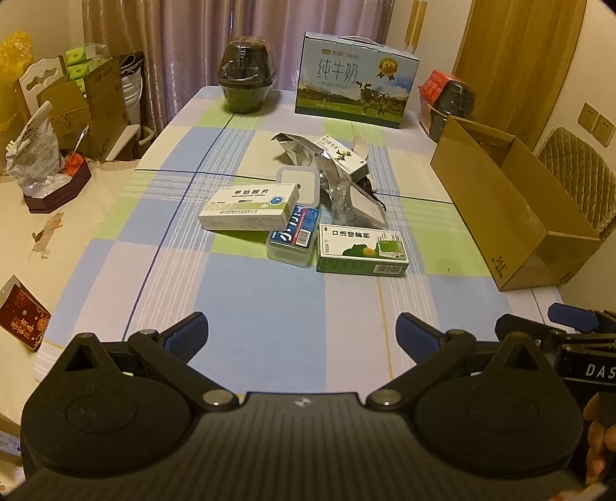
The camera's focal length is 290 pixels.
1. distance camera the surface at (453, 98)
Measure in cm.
Around 55.4 cm
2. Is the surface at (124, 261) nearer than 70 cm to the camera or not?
Yep
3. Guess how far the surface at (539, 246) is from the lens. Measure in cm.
Around 28.2 cm
